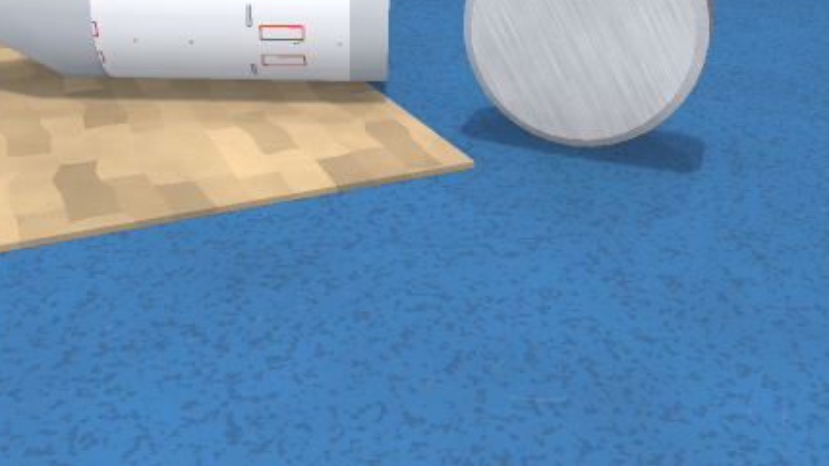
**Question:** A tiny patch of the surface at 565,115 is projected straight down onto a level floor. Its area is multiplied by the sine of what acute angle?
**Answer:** About 0°.

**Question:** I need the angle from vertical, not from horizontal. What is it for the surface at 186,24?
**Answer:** About 2°.

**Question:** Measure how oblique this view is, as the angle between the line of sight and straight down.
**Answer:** About 62°.

